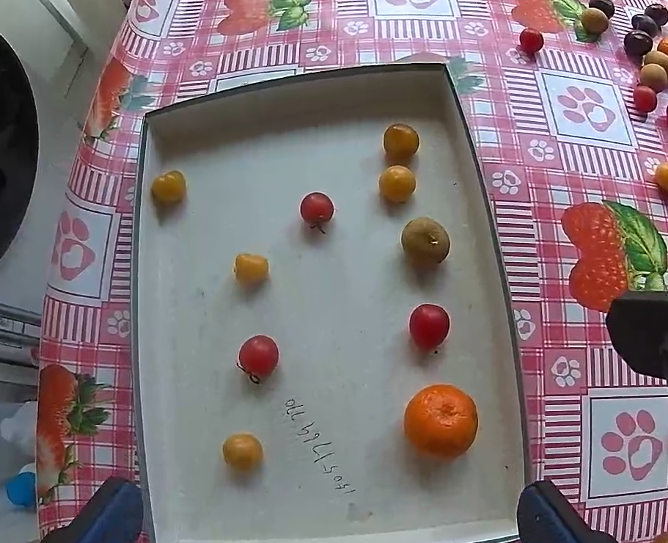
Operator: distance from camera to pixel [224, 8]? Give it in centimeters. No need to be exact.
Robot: 37
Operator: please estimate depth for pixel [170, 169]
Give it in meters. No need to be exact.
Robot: 0.31
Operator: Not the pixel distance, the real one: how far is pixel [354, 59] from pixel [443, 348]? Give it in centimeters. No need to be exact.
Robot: 23
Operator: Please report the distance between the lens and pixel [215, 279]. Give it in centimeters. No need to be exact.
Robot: 28
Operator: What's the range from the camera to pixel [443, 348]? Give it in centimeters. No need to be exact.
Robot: 25
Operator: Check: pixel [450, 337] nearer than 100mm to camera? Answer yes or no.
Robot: no
